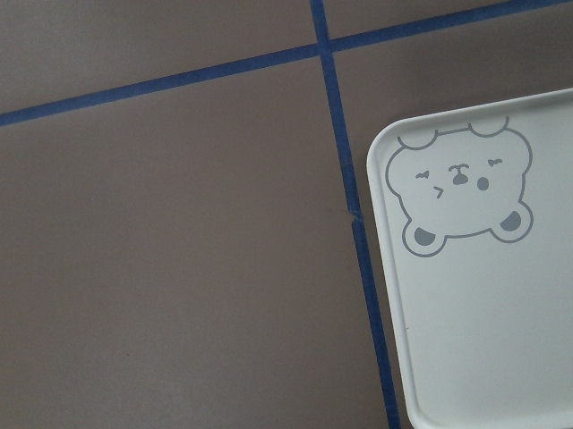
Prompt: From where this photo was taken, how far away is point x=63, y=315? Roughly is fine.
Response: 36 cm

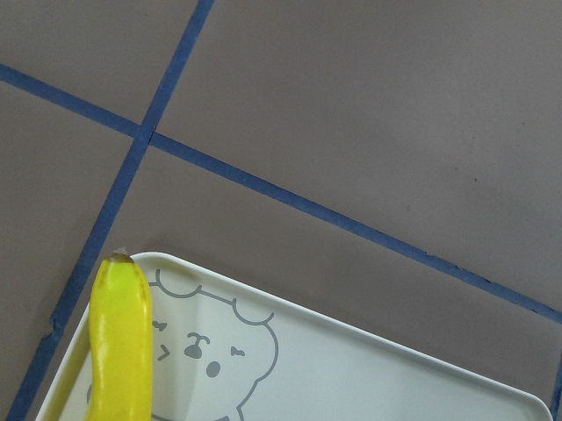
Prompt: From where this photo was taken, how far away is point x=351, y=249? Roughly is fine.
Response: 31 cm

